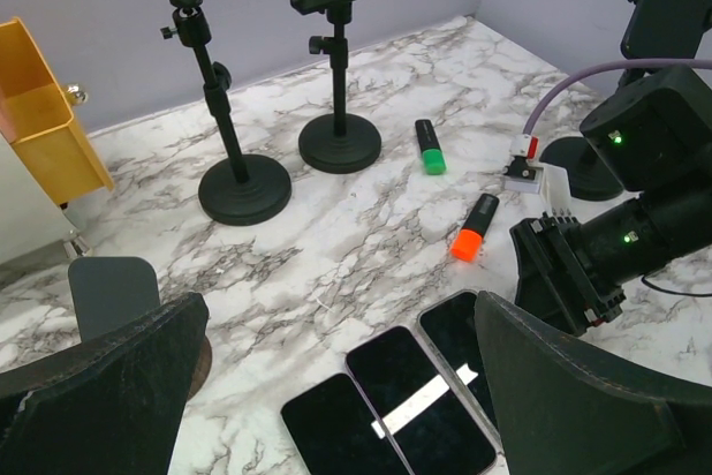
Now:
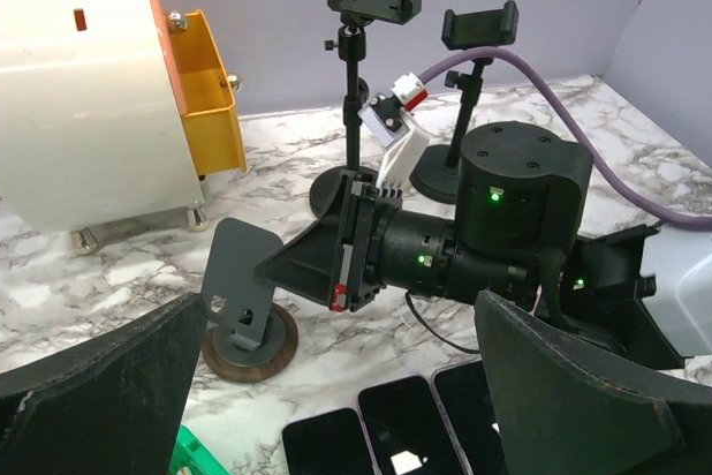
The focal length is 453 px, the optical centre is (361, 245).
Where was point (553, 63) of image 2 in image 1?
[423, 10]
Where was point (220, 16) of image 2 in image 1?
[48, 21]
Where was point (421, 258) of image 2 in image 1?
moved
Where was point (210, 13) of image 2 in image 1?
[33, 18]
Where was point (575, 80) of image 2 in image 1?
[450, 23]
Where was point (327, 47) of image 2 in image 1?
[165, 35]
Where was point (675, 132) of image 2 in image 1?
[548, 57]
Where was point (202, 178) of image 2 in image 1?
[64, 206]
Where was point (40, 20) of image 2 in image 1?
out of view
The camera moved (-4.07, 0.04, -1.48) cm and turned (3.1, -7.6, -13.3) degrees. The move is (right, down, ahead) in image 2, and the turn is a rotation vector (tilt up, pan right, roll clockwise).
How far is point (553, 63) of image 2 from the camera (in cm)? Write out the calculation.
Same point in image 1: (423, 10)
Lens distortion: small
With the camera's turn undone = (423, 10) rotated by (-3.1, 7.6, 13.3) degrees = (534, 60)
Shift in x = 534 - 553 = -19 px
Pixels from centre = 534 - 361 = 173 px
Depth = (focal length * move right - pixels from centre * move ahead) / shift = (453 * (-4.07) - 173 * (-1.48)) / (-19) = (-1843.71 - (-256.04)) / (-19) = -1587.67 / (-19) = 83.6 cm
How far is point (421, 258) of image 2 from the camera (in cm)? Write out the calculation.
Same point in image 1: it moved, so can't triangulate
Estimated depth ≈ 29.6 cm
